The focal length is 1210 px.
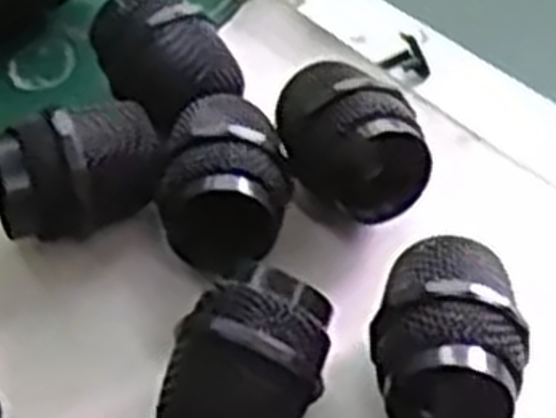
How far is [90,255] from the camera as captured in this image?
457mm

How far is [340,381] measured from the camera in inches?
15.65

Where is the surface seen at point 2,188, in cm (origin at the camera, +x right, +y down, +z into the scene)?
(-9.9, -0.8, 43.5)

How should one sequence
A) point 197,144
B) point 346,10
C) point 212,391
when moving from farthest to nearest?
1. point 346,10
2. point 197,144
3. point 212,391

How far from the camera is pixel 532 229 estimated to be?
0.466 metres

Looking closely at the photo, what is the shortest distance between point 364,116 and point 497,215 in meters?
0.075

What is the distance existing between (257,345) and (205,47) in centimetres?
14.6

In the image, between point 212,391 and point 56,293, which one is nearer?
point 212,391

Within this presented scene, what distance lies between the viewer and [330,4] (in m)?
0.530

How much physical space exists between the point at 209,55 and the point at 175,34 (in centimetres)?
1.5

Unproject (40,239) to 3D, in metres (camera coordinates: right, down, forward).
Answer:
(-0.088, 0.011, 0.451)

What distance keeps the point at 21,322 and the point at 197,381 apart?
0.094 meters

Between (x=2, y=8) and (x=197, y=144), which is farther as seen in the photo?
(x=2, y=8)

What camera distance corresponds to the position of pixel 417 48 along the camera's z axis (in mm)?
494

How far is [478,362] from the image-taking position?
1.197 ft

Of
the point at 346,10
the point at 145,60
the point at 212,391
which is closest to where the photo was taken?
the point at 212,391

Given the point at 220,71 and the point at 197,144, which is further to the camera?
the point at 220,71

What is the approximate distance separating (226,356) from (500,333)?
0.274ft

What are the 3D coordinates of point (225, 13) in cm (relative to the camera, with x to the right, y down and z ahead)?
(-2.3, -8.7, 53.3)

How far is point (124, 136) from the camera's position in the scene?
0.443m

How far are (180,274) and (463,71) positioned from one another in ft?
0.498

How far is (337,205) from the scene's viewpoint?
0.433 m

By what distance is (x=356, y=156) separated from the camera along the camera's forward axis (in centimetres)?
41.7
